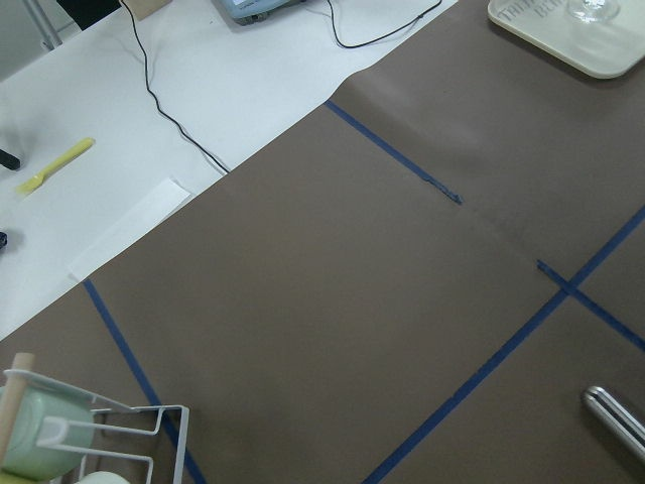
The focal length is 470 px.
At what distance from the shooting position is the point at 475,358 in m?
0.464

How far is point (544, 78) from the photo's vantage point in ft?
2.042

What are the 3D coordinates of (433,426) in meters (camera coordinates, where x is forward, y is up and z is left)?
(0.441, -0.171, -0.104)

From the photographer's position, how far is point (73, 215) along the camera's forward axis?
732mm

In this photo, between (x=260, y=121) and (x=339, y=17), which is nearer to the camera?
(x=260, y=121)

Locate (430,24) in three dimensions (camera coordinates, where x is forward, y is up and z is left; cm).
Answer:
(71.1, 33.4, -16.3)

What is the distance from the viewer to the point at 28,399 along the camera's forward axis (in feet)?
1.163

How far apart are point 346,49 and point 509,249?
0.484m

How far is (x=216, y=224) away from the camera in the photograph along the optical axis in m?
0.594

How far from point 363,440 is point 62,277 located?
48.7cm

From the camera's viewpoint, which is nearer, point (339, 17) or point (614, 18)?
point (614, 18)

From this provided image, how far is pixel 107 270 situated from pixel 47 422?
0.265 metres

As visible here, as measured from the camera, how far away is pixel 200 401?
489 millimetres

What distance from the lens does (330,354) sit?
491mm

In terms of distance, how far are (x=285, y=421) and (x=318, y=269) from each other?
0.551 ft

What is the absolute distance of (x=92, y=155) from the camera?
0.792m

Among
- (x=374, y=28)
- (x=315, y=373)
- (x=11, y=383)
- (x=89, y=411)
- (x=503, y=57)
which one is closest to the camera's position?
(x=11, y=383)

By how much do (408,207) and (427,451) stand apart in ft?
0.879

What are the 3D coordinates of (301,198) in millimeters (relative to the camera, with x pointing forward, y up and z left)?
(592, 59, 27)

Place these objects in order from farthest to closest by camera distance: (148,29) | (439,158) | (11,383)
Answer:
(148,29)
(439,158)
(11,383)

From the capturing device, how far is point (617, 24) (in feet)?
2.115

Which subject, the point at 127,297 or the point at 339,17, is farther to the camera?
the point at 339,17

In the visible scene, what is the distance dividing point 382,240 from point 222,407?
0.252 meters
